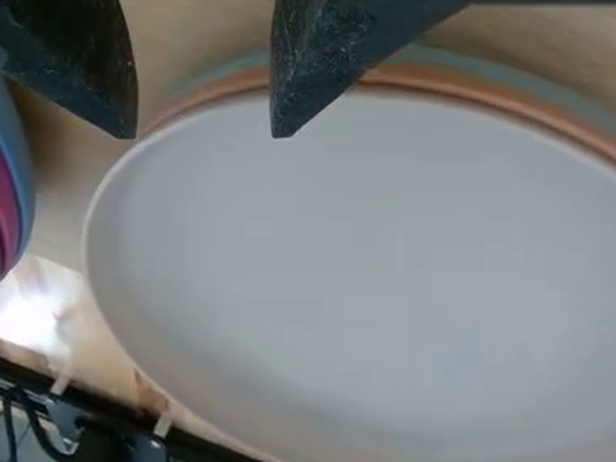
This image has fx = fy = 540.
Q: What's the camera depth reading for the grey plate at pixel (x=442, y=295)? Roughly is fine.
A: 18 centimeters
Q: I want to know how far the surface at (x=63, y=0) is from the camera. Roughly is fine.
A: 7 centimeters
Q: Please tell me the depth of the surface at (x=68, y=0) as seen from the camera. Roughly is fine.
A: 7 centimeters
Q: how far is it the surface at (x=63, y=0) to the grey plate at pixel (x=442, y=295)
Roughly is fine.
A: 15 centimeters
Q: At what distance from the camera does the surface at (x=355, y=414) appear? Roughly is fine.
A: 23 centimeters
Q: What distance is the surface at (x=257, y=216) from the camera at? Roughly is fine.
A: 18 centimeters
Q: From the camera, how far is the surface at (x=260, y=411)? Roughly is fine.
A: 24 centimeters
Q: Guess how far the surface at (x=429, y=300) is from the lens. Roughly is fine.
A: 19 centimeters
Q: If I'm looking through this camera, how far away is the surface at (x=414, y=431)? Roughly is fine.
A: 23 centimeters
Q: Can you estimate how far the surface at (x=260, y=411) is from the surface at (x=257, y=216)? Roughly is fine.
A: 10 centimeters
